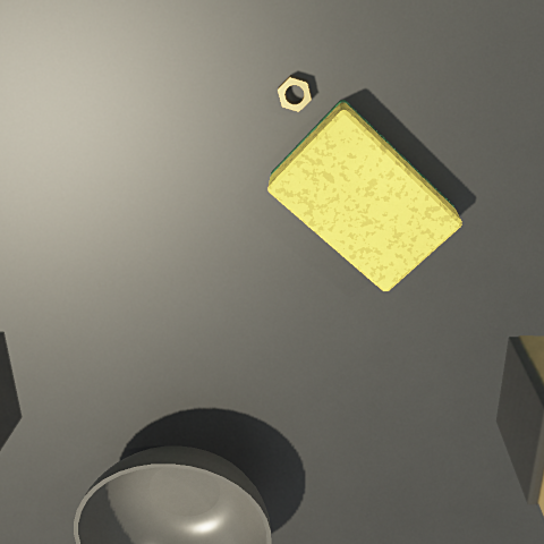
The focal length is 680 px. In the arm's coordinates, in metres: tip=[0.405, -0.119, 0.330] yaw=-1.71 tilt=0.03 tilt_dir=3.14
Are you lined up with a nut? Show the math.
Nut: pixel (290, 103)
Going straight down, the gripper lands at: (297, 82)
Gap right in the picture ≈ -0.003 m
Gap up in the picture ≈ -0.012 m
Picture right, in the arm's axes = (cos(yaw), sin(yaw)) = (cos(-1.71), sin(-1.71)) = (-0.139, -0.990)
Picture up, in the arm's axes = (-sin(yaw), cos(yaw)) = (0.990, -0.139)
Move = gap right × picture right + gap up × picture up = -0.003 × (-0.139, -0.990) + (-0.012) × (0.990, -0.139) = (-0.011, 0.005) m
New position = tip + move = (0.405, -0.119) + (-0.011, 0.005) = (0.394, -0.114) m
Distance to move = √((-0.011)² + 0.005²) = 0.012 m
Lined up (within 0.02 m)? 0.012 < 0.02, so yes
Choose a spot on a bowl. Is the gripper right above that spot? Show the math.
Bowl: pixel (172, 502)
Going straight down, the gripper lands at: (297, 82)
Gap right in the picture ≈ -0.091 m
Gap up in the picture ≈ -0.304 m
Picture right, in the arm's axes = (cos(yaw), sin(yaw)) = (cos(-1.71), sin(-1.71)) = (-0.139, -0.990)
Picture up, in the arm's axes = (-sin(yaw), cos(yaw)) = (0.990, -0.139)
Move = gap right × picture right + gap up × picture up = -0.091 × (-0.139, -0.990) + (-0.304) × (0.990, -0.139) = (-0.288, 0.132) m
New position = tip + move = (0.405, -0.119) + (-0.288, 0.132) = (0.117, 0.013) m
Distance to move = √((-0.288)² + 0.132²) = 0.317 m
Lined up (within 0.02 m)? 0.317 ≥ 0.02, so no
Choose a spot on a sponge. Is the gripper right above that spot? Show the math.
Sponge: pixel (363, 197)
Going straight down, the gripper lands at: (297, 82)
Gap right in the picture ≈ 0.036 m
Gap up in the picture ≈ -0.058 m
Picture right, in the arm's axes = (cos(yaw), sin(yaw)) = (cos(-1.71), sin(-1.71)) = (-0.139, -0.990)
Picture up, in the arm's axes = (-sin(yaw), cos(yaw)) = (0.990, -0.139)
Move = gap right × picture right + gap up × picture up = 0.036 × (-0.139, -0.990) + (-0.058) × (0.990, -0.139) = (-0.062, -0.028) m
New position = tip + move = (0.405, -0.119) + (-0.062, -0.028) = (0.343, -0.147) m
Distance to move = √((-0.062)² + (-0.028)²) = 0.068 m
Lined up (within 0.02 m)? 0.068 ≥ 0.02, so no
